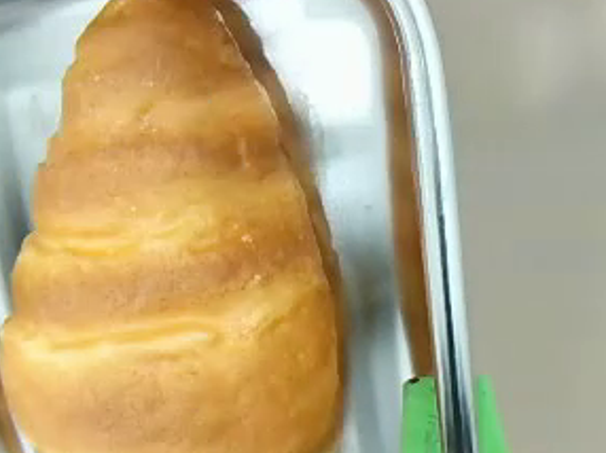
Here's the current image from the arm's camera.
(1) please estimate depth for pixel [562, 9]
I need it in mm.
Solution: I'd say 289 mm.
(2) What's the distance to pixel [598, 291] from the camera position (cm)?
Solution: It's roughly 31.2 cm from the lens.
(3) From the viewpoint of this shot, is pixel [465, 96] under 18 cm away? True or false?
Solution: False.
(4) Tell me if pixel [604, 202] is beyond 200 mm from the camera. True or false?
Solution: True.
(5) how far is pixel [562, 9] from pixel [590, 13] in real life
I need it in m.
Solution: My estimate is 0.012 m.
